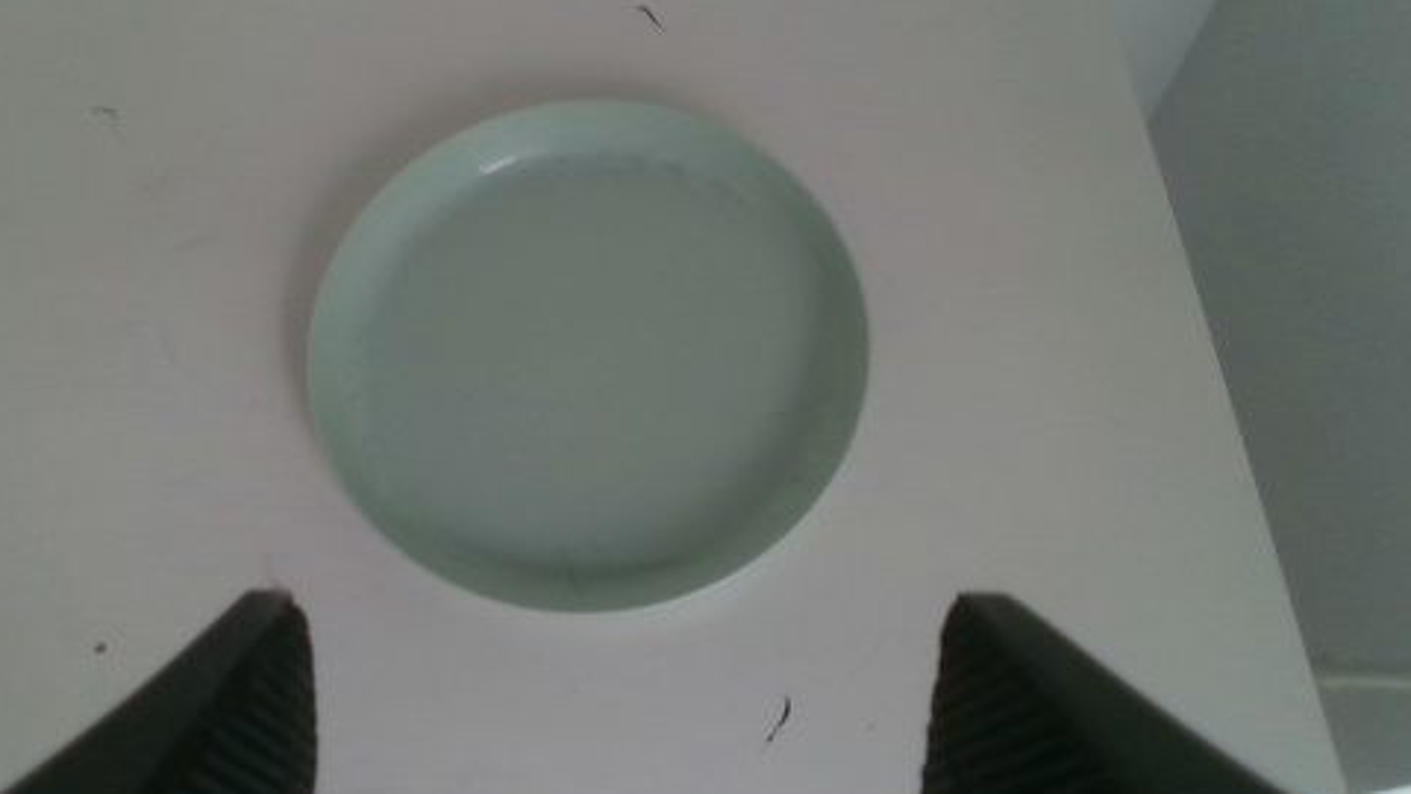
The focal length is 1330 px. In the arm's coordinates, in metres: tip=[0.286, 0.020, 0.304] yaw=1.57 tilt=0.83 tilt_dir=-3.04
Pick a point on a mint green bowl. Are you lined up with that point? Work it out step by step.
Mint green bowl: at (589, 351)
Where the gripper would land if lowered straight down: below the picture
Offset right in the picture ~ -0.028 m
Offset up in the picture ~ 0.176 m
Picture right, in the arm's axes = (cos(yaw), sin(yaw)) = (cos(1.57), sin(1.57)) = (0.001, 1.000)
Picture up, in the arm's axes = (-sin(yaw), cos(yaw)) = (-1.000, 0.001)
Move = offset right * picture right + offset up * picture up = -0.028 * (0.001, 1.000) + 0.176 * (-1.000, 0.001) = (-0.176, -0.028) m
New position = tip + move = (0.286, 0.020) + (-0.176, -0.028) = (0.110, -0.008) m
Length of the move = sqrt((-0.176)**2 + (-0.028)**2) = 0.178 m
Lined up (within 0.02 m)? 0.178 >= 0.02, so no
